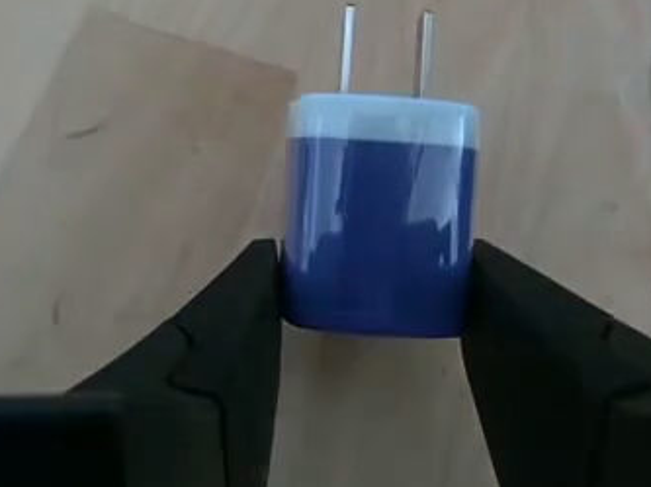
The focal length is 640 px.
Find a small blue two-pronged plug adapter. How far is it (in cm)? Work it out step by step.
Location: (380, 208)
Edges: (290, 166), (476, 178)
Size in the image = √((476 - 290)² + (178 - 166)²) = 186 px
Real size ≈ 2.9 cm
Depth = focal length · real size / size in the image = 640 · 2.9 / 186 = 10.0 cm
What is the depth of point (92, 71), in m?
0.13
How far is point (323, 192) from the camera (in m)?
0.10
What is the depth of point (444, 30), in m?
0.14
